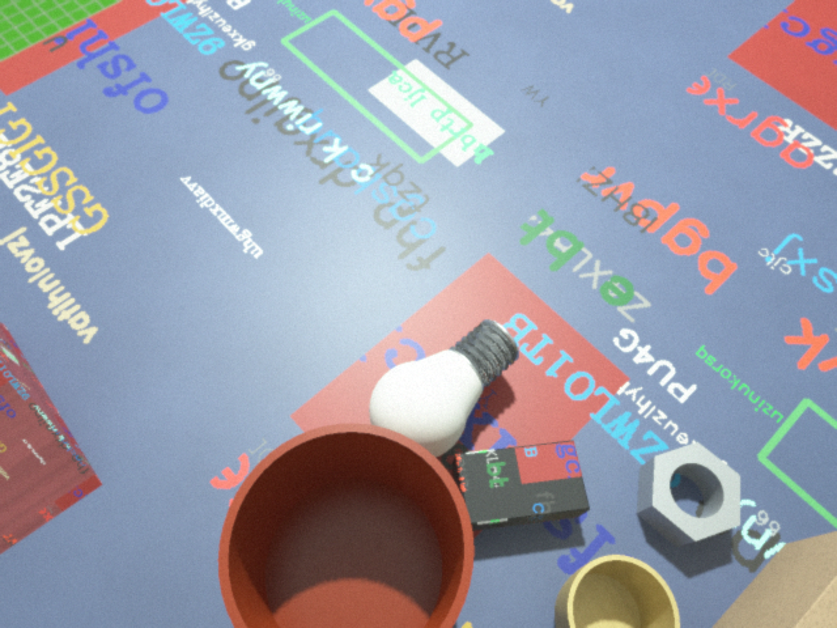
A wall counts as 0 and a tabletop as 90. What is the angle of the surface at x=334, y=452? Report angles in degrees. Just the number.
2

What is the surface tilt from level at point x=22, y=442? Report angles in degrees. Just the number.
41

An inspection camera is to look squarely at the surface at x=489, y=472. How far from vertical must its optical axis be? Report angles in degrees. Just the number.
0

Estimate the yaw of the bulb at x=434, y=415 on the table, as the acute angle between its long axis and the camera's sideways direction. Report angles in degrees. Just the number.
42

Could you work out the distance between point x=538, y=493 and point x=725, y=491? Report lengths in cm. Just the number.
8

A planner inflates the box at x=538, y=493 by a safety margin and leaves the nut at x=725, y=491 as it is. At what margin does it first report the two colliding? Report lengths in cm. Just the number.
3

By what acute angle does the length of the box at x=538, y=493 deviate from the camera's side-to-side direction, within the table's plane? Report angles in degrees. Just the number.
8

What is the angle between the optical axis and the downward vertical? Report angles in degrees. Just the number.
27

